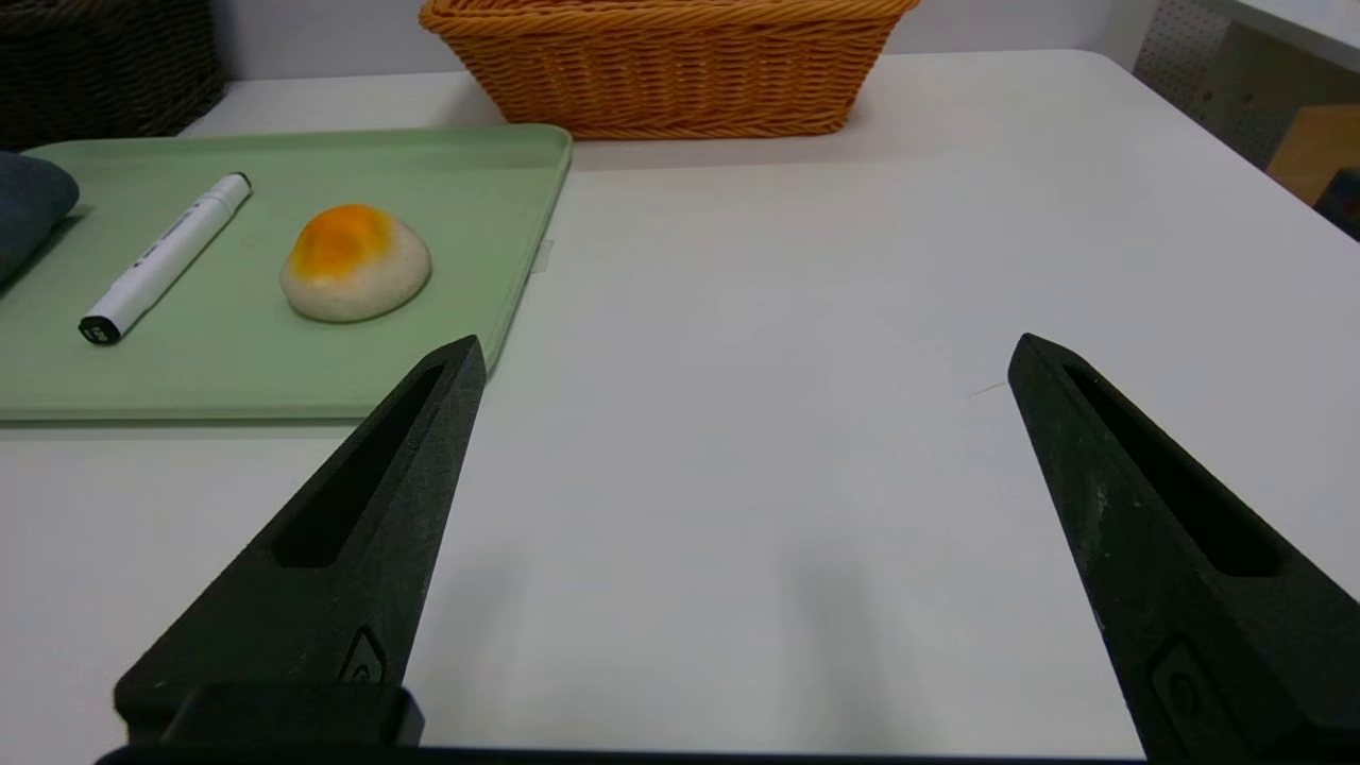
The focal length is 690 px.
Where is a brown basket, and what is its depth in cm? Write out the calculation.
Position in the image: (607, 67)
Endpoints: (469, 69), (869, 69)
Size in pixels = 869 − 469 = 400 px
Actual size ≈ 23.9 cm
Depth = focal length × actual size ÷ size in pixels = 690 × 23.9 ÷ 400 = 41.2 cm
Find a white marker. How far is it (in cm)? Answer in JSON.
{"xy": [143, 283], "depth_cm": 32.5}
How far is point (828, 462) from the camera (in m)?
0.237
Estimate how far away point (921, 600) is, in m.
0.196
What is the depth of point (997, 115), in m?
0.455
